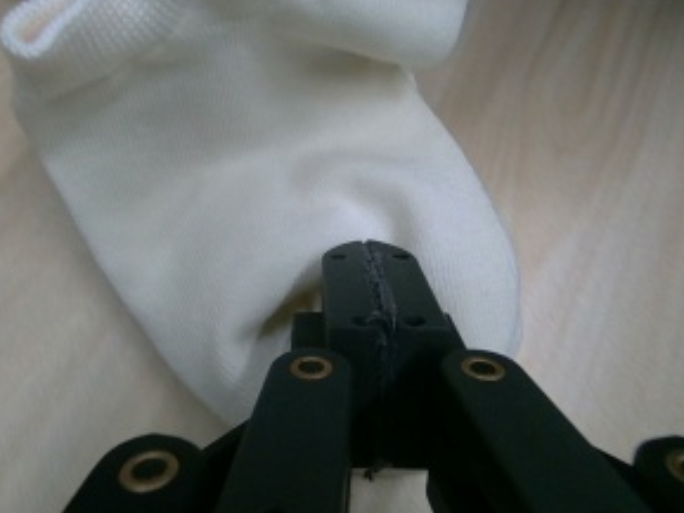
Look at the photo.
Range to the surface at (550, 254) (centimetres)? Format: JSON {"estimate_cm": 13.1}
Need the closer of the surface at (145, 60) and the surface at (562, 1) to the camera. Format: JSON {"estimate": "surface at (145, 60)"}
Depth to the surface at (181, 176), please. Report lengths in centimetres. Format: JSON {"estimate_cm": 9.5}
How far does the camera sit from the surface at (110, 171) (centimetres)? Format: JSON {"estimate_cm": 9.3}
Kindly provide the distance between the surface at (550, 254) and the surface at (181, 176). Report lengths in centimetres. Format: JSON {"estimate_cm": 9.1}
